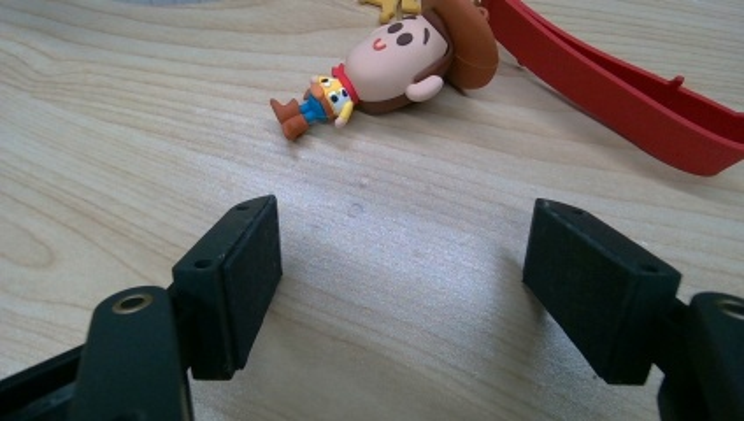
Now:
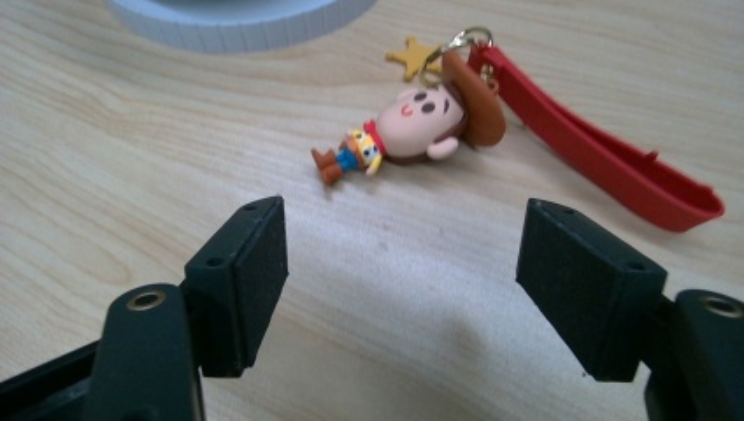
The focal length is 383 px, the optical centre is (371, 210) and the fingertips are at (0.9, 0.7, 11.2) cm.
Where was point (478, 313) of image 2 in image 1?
[474, 279]
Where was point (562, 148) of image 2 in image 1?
[566, 87]
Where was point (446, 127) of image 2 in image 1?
[427, 62]
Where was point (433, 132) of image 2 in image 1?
[412, 69]
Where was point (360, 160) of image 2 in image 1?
[328, 109]
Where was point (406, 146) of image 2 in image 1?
[380, 88]
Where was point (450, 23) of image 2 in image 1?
out of view
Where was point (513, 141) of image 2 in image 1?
[507, 82]
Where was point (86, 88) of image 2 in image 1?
[10, 48]
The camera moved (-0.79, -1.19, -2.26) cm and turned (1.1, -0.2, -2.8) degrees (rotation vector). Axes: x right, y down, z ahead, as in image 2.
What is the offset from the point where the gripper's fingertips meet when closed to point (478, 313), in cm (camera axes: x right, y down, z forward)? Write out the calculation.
In image 1: (474, 279)
Lens distortion: small
With the camera's turn undone = (474, 279) rotated by (-1.1, 0.2, 2.8) degrees = (472, 292)
Disparity in y = 292 - 313 = -21 px
Pixels from centre = 292 - 210 = 82 px
Depth = (focal length * move down - pixels from centre * move ahead) / disparity = (383 * (-1.19) - 82 * (-2.26)) / (-21) = (-455.77 - (-185.32)) / (-21) = -270.45 / (-21) = 12.9 cm
Right of the camera = (x - centre x) * depth / focal length = (478 - 371) * 12.9 / 383 = 3.6 cm
Down from the camera = (y - centre y) * depth / focal length = (313 - 210) * 12.9 / 383 = 3.5 cm
Offset = (right, down, depth) - fingertips = (3.6, 3.5, 12.9) - (0.9, 0.7, 11.2) = (2.7, 2.8, 1.7) cm
Would the fingertips close on that exact spot? no
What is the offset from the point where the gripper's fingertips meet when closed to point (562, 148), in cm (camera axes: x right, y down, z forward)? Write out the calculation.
In image 1: (566, 87)
Lens distortion: small
With the camera's turn undone = (566, 87) rotated by (-1.1, 0.2, 2.8) degrees = (572, 104)
Disparity in y = 104 - 148 = -44 px
Pixels from centre = 104 - 210 = -106 px
Depth = (focal length * move down - pixels from centre * move ahead) / disparity = (383 * (-1.19) - (-106) * (-2.26)) / (-44) = (-455.77 - 239.56) / (-44) = -695.33 / (-44) = 15.8 cm
Right of the camera = (x - centre x) * depth / focal length = (562 - 371) * 15.8 / 383 = 7.9 cm
Down from the camera = (y - centre y) * depth / focal length = (148 - 210) * 15.8 / 383 = -2.6 cm
Offset = (right, down, depth) - fingertips = (7.9, -2.6, 15.8) - (0.9, 0.7, 11.2) = (7.0, -3.3, 4.6) cm
Would the fingertips close on that exact spot? no
